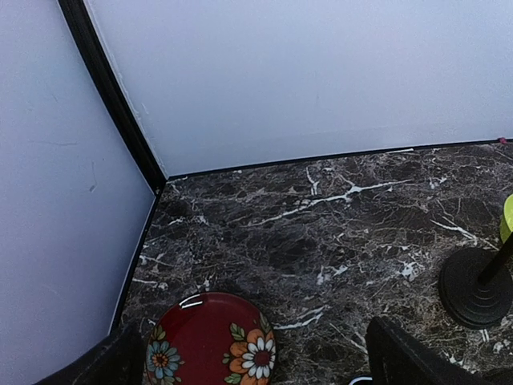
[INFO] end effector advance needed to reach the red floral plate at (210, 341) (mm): 133
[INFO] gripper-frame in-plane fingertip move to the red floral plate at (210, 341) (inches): left by 2.0, down by 7.5
